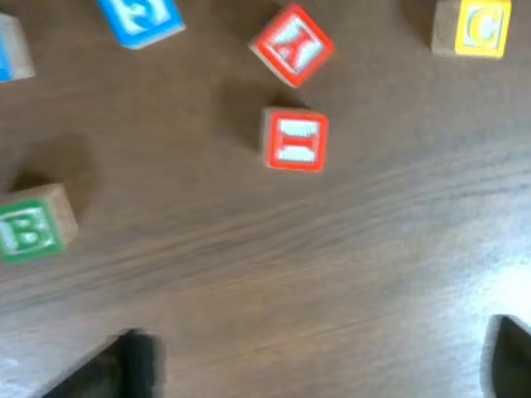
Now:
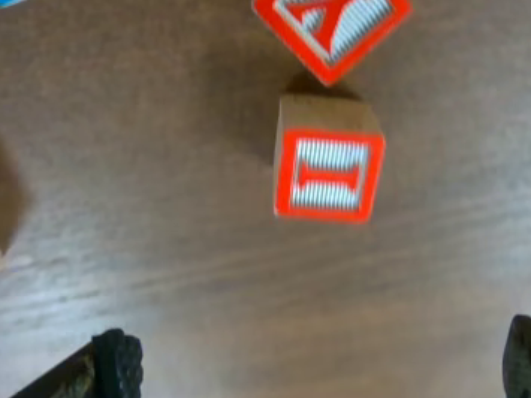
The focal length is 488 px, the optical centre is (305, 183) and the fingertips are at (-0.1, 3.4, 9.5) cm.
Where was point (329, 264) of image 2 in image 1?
[297, 224]
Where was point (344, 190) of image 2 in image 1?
[307, 150]
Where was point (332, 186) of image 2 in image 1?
[300, 148]
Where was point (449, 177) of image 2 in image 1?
[368, 157]
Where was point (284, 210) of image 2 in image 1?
[273, 164]
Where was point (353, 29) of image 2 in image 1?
[305, 57]
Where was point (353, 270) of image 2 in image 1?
[313, 228]
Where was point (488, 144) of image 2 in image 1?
[386, 135]
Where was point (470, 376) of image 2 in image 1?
[403, 315]
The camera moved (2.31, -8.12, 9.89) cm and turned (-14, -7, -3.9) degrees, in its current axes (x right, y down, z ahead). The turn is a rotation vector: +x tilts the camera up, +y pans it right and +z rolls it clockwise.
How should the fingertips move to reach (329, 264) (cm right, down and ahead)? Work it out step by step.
In image 1: (297, 224)
Lens distortion: small
Corrected for the turn = (297, 224) rotated by (14, 7, 3.9) degrees = (359, 105)
Parallax in y = 105 - 264 = -159 px
Pixels from centre = 105 - 183 = -78 px
Depth = (focal length * move down - pixels from centre * move ahead) / parallax = (488 * (-8.12) - (-78) * 9.89) / (-159) = (-3962.56 - (-771.42)) / (-159) = -3191.14 / (-159) = 20.1 cm
Right of the camera = (x - centre x) * depth / focal length = (329 - 305) * 20.1 / 488 = 1.0 cm
Down from the camera = (y - centre y) * depth / focal length = (264 - 183) * 20.1 / 488 = 3.3 cm
From the fingertips = (right, down, depth) - fingertips = (1.0, 3.3, 20.1) - (-0.1, 3.4, 9.5) = (1.1, -0.1, 10.6) cm
Between the fingers? no
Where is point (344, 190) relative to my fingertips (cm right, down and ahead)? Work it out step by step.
In image 1: (307, 150)
Lens distortion: small
Corrected for the turn = (307, 150) rotated by (14, 7, 3.9) degrees = (375, 27)
Parallax in y = 27 - 190 = -163 px
Pixels from centre = 27 - 183 = -156 px
Depth = (focal length * move down - pixels from centre * move ahead) / parallax = (488 * (-8.12) - (-156) * 9.89) / (-163) = (-3962.56 - (-1542.84)) / (-163) = -2419.72 / (-163) = 14.8 cm
Right of the camera = (x - centre x) * depth / focal length = (344 - 305) * 14.8 / 488 = 1.2 cm
Down from the camera = (y - centre y) * depth / focal length = (190 - 183) * 14.8 / 488 = 0.2 cm
From the fingertips = (right, down, depth) - fingertips = (1.2, 0.2, 14.8) - (-0.1, 3.4, 9.5) = (1.3, -3.2, 5.3) cm
Between the fingers? no
